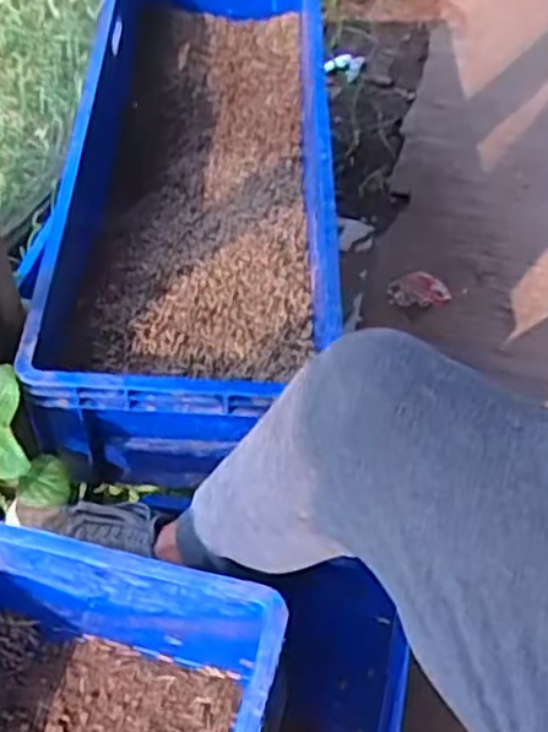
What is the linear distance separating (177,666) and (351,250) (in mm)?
954

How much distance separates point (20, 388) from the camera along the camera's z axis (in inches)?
30.91

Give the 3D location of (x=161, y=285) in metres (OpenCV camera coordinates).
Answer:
(-0.145, -0.102, 1.021)

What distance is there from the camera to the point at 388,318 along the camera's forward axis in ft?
4.519

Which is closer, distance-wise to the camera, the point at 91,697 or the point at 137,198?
the point at 91,697

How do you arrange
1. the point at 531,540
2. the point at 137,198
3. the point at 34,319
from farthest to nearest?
the point at 137,198 → the point at 34,319 → the point at 531,540

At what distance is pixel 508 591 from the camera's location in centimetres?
39.9

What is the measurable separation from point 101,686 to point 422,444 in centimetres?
49.5

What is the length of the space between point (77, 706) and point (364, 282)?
3.002 ft

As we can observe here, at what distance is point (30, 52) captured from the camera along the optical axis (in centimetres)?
165.3

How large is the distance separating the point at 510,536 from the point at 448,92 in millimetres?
1595

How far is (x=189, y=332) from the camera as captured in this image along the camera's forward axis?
3.134 feet

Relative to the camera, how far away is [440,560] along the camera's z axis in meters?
0.416

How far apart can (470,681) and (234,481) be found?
261 millimetres

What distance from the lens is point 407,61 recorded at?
191.5cm

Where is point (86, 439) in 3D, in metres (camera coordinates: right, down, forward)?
(-0.208, 0.082, 0.864)

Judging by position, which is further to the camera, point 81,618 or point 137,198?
point 137,198

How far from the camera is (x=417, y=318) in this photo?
1.380m

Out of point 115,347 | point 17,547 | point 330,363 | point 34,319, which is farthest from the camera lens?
point 115,347

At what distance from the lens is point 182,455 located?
898 mm

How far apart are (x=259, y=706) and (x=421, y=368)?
29.1 cm

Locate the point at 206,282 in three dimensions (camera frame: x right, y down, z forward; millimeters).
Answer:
(-88, -105, 1031)
